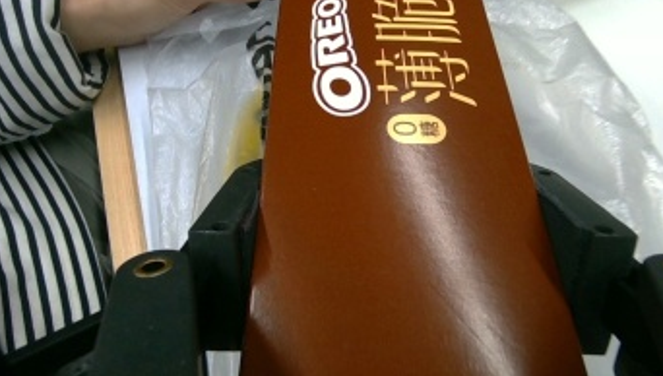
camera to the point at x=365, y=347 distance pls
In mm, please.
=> 72 mm.
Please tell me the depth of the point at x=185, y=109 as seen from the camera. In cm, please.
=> 25.7 cm.
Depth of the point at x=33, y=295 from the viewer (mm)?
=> 274 mm.
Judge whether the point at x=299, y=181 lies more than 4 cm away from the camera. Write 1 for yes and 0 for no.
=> 1
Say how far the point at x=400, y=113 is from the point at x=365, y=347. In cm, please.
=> 5.1 cm.
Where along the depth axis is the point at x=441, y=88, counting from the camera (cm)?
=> 10.2 cm.
